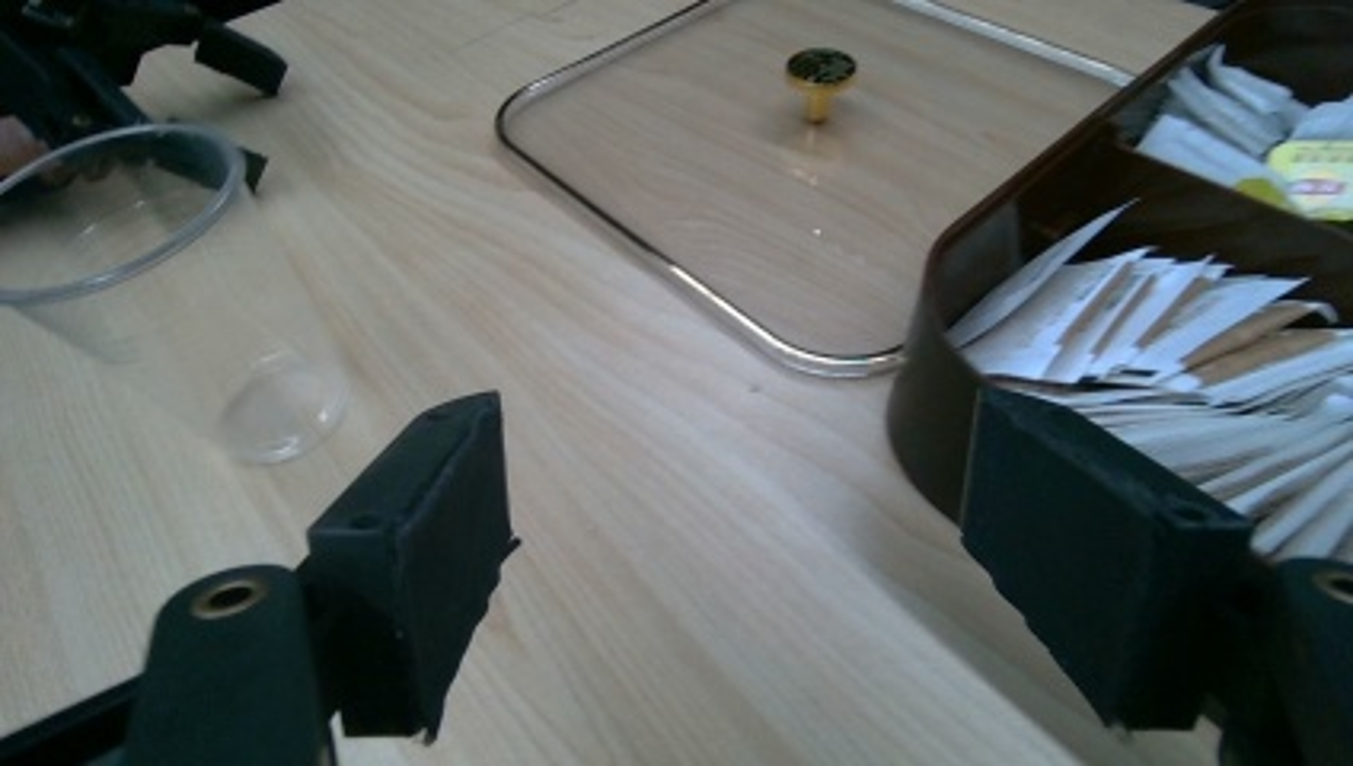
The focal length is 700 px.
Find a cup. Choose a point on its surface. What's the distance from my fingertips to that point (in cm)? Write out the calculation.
Where the fingertips would meet: at (730, 423), depth ~ 11.2 cm
Cup: at (148, 272), depth ~ 16.6 cm
Ahead = object depth - fingertip depth = 16.6 - 11.2 = 5.4 cm
Right of the fingertips ~ -13.6 cm
Down from the fingertips ~ -3.3 cm
Straight-line distance = sqrt(ahead**2 + right**2 + down**2) = sqrt(5.4**2 + (-13.6)**2 + (-3.3)**2) = 15.0 cm
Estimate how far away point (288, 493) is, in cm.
23.0
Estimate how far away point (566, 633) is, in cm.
19.6
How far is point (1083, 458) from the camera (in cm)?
7.6
